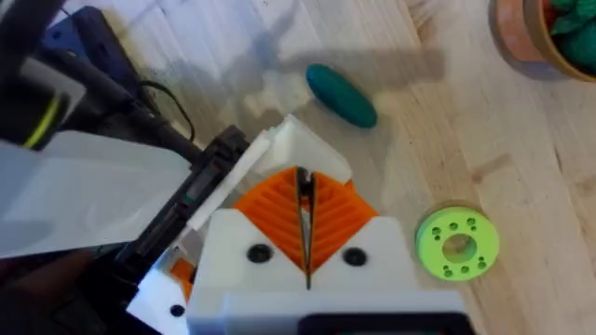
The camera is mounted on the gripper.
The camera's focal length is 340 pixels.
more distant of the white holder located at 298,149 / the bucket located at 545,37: the bucket
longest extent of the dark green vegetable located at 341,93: 3.6 in
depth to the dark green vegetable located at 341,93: 13.3 in
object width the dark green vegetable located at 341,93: 1.3 in
